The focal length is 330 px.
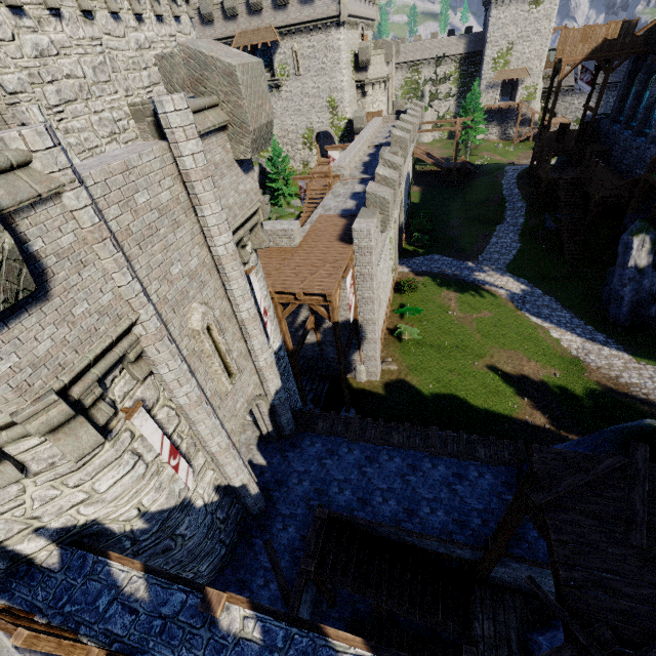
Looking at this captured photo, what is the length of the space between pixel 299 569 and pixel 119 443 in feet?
22.3

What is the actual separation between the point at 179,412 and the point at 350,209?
641 inches

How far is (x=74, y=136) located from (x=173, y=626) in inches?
439

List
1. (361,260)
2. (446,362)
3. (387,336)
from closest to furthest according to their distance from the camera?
(361,260), (446,362), (387,336)

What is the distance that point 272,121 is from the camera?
8359mm

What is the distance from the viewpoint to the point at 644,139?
2938 centimetres

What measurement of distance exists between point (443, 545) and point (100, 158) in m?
13.0

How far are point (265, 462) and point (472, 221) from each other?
118ft

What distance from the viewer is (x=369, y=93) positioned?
137ft

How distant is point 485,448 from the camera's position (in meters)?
11.7

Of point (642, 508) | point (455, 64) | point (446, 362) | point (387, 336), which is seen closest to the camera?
point (642, 508)

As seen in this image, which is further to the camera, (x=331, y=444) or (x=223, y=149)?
(x=331, y=444)

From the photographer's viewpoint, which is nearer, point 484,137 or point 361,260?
point 361,260

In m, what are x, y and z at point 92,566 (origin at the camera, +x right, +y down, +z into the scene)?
(-4.20, 4.25, 5.85)

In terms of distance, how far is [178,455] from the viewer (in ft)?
23.6

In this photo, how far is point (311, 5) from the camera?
111 feet

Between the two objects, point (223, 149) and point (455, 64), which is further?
point (455, 64)

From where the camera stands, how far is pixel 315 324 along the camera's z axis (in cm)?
2014

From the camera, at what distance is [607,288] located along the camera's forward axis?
24.3m

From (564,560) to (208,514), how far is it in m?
8.01

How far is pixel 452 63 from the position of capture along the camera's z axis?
60438mm

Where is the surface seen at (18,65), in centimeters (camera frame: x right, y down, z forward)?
(-699, -594, 741)

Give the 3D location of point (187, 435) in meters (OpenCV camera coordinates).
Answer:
(-3.36, 2.55, 7.81)
